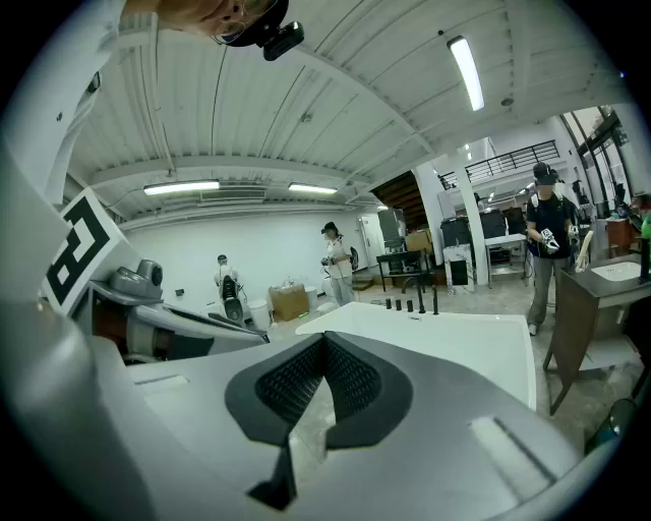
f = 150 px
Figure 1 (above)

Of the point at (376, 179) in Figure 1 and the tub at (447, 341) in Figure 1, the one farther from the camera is the point at (376, 179) in Figure 1.
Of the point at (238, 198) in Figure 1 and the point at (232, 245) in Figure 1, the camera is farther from the point at (232, 245) in Figure 1.
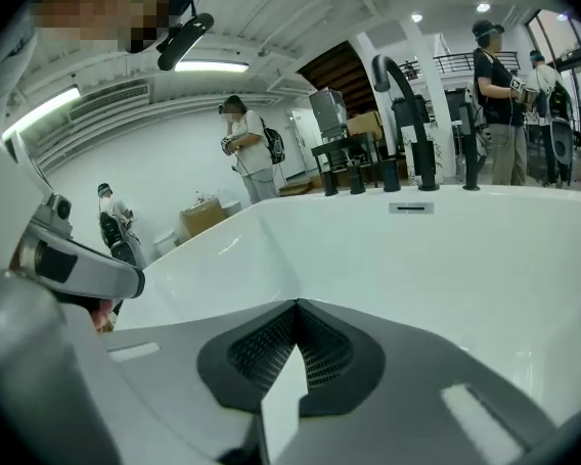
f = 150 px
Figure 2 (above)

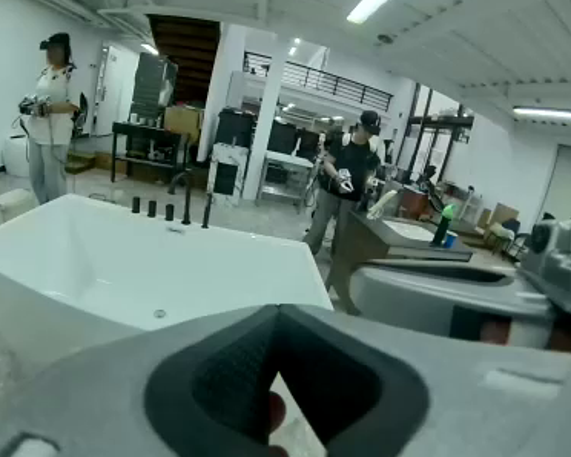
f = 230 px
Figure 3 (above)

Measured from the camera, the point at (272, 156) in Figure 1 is 2.16 m away.
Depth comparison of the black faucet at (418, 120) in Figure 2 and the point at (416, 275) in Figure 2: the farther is the point at (416, 275) in Figure 2.
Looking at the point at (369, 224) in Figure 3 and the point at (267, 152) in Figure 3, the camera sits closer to the point at (369, 224) in Figure 3.
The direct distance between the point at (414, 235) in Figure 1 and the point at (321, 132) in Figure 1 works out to 2.73 m.
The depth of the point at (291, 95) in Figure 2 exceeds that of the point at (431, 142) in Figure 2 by 2.11 m.
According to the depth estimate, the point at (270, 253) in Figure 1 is 3.72 m from the camera.
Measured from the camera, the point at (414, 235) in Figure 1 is 3.10 m away.
